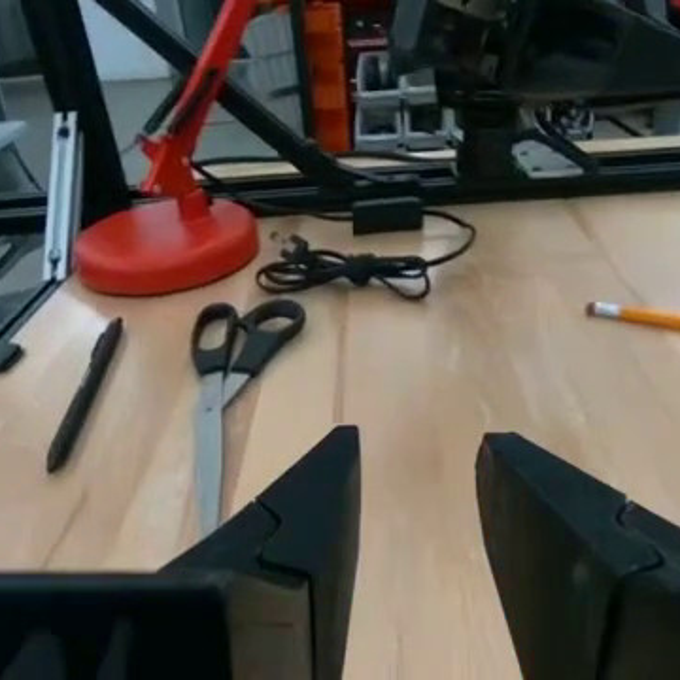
the scissors at 223,386 horizontal side vs hand:
Left.
